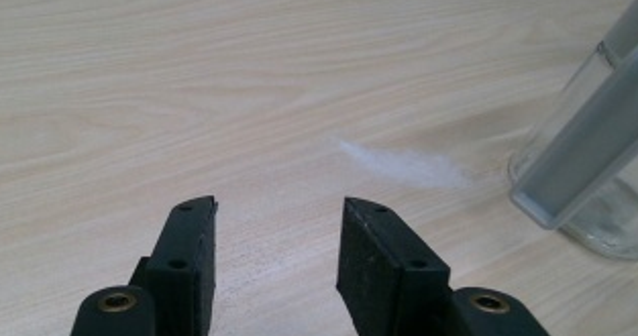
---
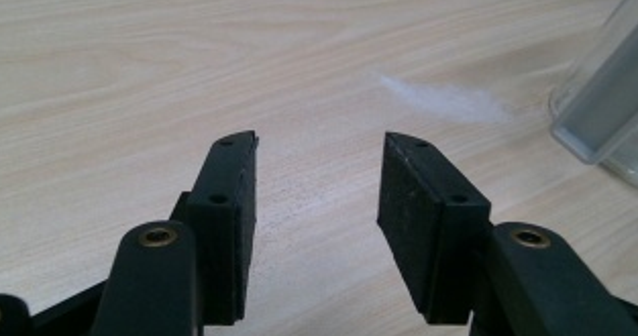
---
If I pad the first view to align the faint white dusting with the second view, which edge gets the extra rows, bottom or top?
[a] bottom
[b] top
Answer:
a
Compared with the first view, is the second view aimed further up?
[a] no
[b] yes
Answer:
a
